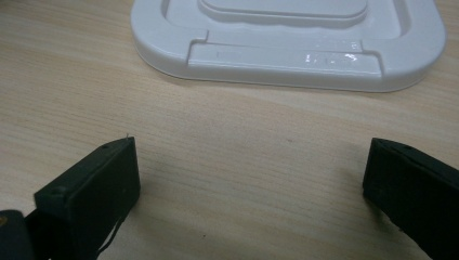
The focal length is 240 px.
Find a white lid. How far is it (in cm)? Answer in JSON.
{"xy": [364, 46], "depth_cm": 11.6}
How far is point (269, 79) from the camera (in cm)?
11.7
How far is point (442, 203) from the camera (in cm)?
6.0
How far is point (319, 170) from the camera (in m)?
0.101
